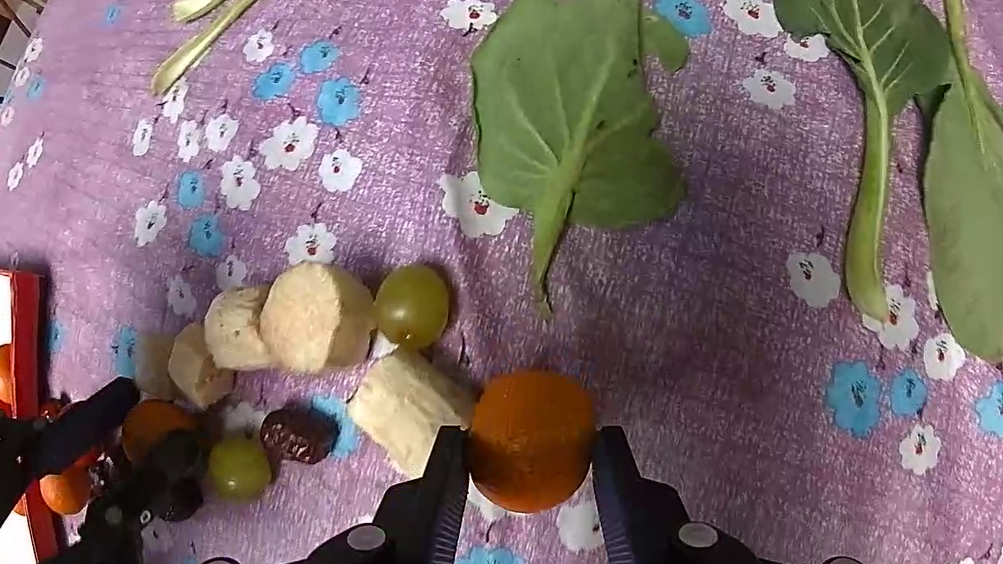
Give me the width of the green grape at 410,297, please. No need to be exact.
22 millimeters or so.
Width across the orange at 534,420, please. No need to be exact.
Somewhere near 29 millimeters.
